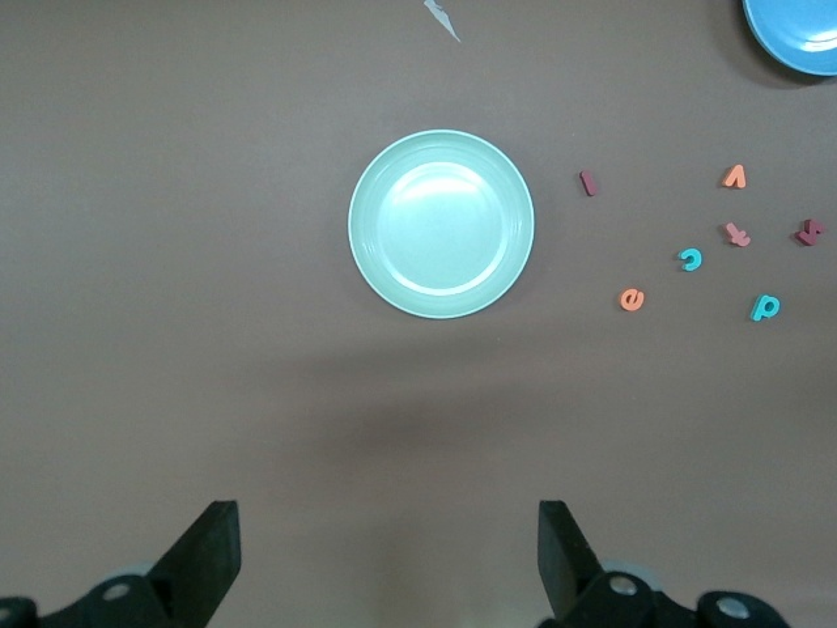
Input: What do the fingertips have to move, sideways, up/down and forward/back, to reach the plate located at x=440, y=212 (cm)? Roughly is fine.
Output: right by 3 centimeters, up by 14 centimeters and forward by 40 centimeters
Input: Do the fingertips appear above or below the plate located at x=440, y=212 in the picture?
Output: below
